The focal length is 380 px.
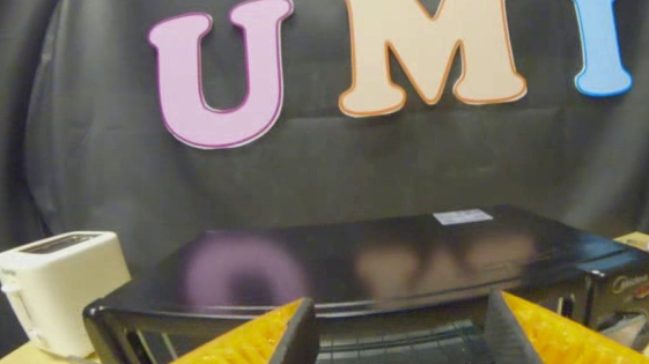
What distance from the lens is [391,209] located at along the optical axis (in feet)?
2.134

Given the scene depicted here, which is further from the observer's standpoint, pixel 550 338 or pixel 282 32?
pixel 282 32

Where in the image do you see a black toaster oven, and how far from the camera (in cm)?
(400,261), 22.8 cm

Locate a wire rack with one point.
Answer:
(400, 357)

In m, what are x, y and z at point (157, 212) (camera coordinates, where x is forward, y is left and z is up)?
(0.683, 0.324, -0.070)

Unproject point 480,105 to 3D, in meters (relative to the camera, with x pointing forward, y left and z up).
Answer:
(0.623, -0.276, 0.157)

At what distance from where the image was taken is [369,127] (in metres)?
0.637

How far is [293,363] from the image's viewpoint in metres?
0.113

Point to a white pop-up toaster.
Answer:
(59, 284)

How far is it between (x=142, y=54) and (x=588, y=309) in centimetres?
80.2

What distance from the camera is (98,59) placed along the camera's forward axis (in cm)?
66.5

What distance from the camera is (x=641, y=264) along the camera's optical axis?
0.473ft

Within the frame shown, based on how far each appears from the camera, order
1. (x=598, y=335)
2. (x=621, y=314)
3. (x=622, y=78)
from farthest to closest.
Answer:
(x=622, y=78)
(x=621, y=314)
(x=598, y=335)

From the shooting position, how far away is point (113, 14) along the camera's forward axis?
659mm

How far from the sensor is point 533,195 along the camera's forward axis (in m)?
0.638

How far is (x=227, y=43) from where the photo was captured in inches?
25.43

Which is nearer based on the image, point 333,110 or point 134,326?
point 134,326

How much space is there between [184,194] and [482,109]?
1.886 feet

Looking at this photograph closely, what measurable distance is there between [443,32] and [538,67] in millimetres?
204

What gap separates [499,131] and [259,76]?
0.446 meters
